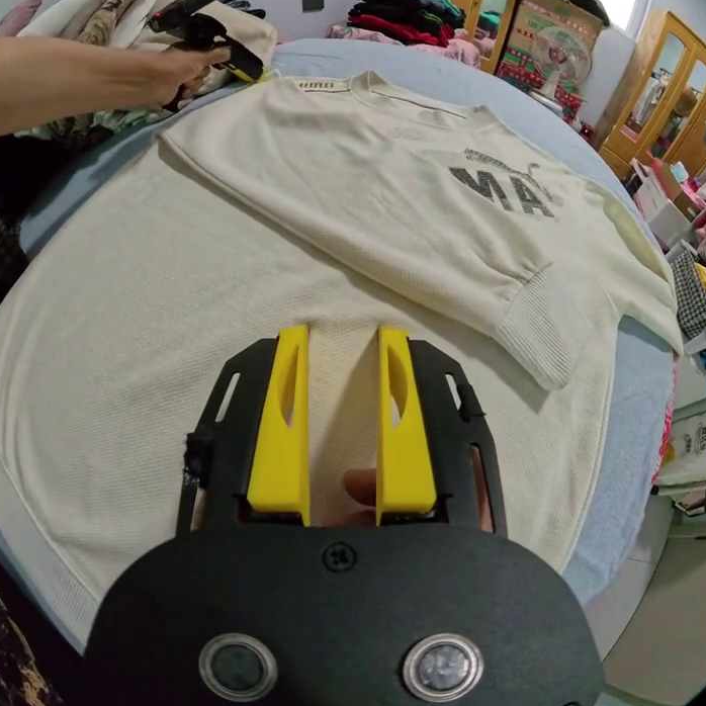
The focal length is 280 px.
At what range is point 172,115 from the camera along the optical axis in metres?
0.311

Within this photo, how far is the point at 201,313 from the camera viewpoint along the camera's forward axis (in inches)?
7.21

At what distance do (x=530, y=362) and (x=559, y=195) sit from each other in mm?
259

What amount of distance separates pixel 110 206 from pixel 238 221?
0.609 ft

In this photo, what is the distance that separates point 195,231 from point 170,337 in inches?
4.01

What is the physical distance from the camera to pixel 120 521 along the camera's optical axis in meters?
0.127

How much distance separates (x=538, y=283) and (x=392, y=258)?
4.74 inches

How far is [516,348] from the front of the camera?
0.170 metres

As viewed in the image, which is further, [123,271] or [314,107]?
[314,107]

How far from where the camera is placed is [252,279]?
0.638ft

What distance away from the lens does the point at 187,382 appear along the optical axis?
16.5 cm

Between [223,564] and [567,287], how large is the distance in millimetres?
277

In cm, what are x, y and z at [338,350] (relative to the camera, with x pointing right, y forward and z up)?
(-0.9, 17.8, 0.2)

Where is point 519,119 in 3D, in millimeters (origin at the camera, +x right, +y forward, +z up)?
(308, 354, 418)

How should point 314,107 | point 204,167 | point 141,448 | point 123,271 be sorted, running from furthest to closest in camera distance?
point 314,107 → point 204,167 → point 123,271 → point 141,448

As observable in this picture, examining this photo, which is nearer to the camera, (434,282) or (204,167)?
(434,282)

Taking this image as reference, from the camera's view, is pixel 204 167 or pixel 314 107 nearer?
pixel 204 167

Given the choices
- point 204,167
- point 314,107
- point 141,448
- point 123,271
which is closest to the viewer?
point 141,448

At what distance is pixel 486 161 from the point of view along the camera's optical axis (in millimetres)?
273

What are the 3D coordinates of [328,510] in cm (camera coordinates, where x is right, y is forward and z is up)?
(-1.3, 14.4, -8.8)

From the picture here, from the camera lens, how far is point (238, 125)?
272 mm

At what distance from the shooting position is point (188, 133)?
0.260m

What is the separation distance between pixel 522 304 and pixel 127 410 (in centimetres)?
29.1
